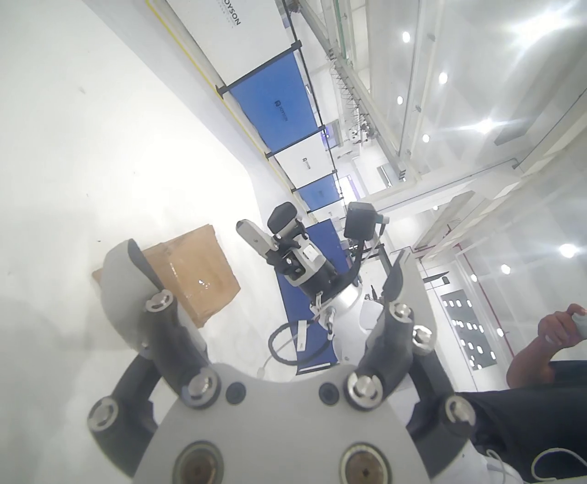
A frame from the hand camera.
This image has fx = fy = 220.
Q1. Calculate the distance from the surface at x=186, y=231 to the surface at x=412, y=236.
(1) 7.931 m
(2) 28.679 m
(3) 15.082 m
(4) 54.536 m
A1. 1

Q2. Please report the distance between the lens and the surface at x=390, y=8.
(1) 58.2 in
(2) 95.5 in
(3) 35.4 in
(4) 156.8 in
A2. 4

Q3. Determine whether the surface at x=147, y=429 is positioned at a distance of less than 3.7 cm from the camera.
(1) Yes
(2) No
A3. 2

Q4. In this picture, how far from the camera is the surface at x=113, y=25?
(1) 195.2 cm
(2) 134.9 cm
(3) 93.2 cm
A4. 2

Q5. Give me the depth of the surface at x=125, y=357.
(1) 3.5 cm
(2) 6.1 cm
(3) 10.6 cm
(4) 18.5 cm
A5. 4

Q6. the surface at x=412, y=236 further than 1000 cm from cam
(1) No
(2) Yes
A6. 1

